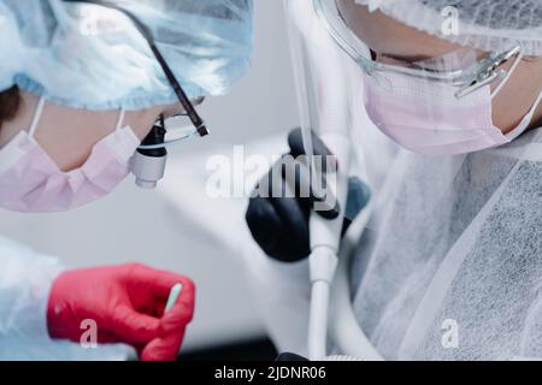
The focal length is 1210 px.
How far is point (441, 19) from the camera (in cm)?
101.7
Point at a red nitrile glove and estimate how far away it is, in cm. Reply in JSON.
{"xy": [122, 308], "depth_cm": 123.8}
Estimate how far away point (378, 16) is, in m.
1.04
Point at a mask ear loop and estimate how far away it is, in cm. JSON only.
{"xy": [507, 76], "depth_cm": 105.4}
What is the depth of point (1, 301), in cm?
125.8
